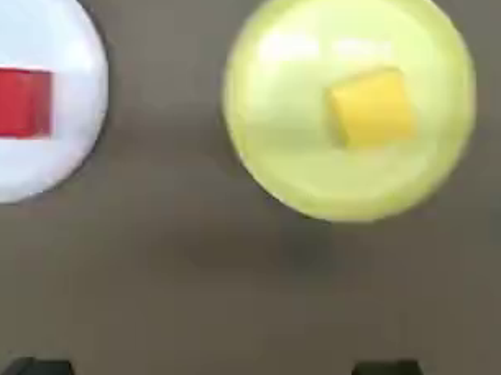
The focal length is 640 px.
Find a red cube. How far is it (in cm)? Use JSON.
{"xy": [4, 99], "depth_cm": 43.5}
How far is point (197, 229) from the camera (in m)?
0.508
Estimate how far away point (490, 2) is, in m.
0.480
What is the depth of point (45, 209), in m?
0.506
